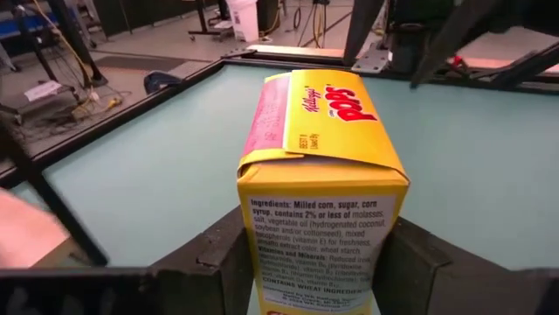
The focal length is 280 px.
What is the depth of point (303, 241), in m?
0.076
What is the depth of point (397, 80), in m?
0.478
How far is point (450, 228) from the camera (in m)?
0.235
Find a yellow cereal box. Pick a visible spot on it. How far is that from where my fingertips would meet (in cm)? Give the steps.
Where the fingertips would meet: at (308, 209), depth ≈ 11.0 cm
Yellow cereal box: at (323, 183), depth ≈ 6.5 cm
Forward = object depth − fingertip depth = 6.5 − 11.0 = -4.5 cm
Right of the fingertips ≈ -0.1 cm
Down from the fingertips ≈ -1.4 cm
Total distance = √(forward² + right² + down²) = √((-4.5)² + (-0.1)² + (-1.4)²) = 4.7 cm
